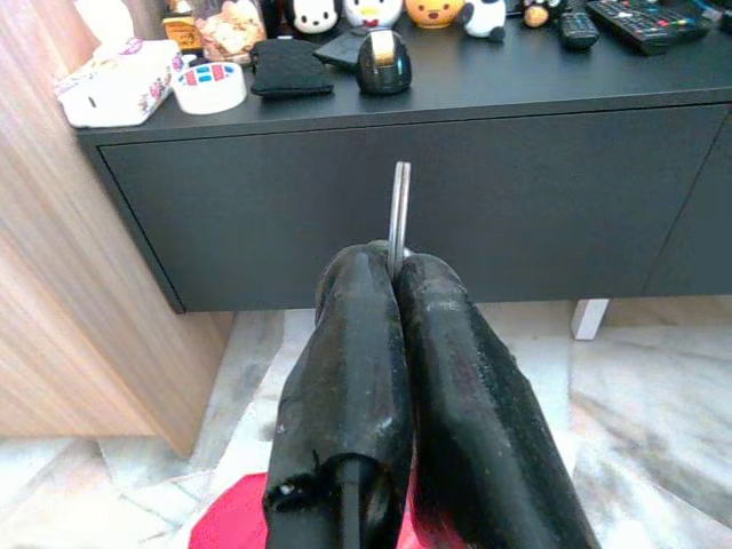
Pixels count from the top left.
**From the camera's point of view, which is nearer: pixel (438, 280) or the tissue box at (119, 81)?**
pixel (438, 280)

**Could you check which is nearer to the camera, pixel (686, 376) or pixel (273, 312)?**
pixel (686, 376)

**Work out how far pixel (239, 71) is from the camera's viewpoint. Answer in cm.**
61.6 centimetres

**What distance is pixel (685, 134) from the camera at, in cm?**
56.3 centimetres

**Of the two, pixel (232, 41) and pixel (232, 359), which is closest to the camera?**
pixel (232, 41)

